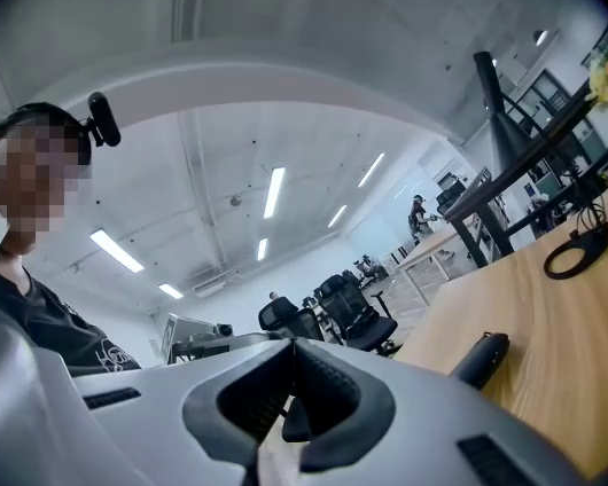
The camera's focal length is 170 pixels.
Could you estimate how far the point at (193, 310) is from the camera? 436.5 cm.
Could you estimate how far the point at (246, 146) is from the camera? 271.6 cm.
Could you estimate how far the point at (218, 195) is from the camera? 318.3 cm.
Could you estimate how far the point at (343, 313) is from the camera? 182.4 cm.
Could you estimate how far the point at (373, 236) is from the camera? 589.7 cm.
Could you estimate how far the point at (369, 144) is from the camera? 465.5 cm.
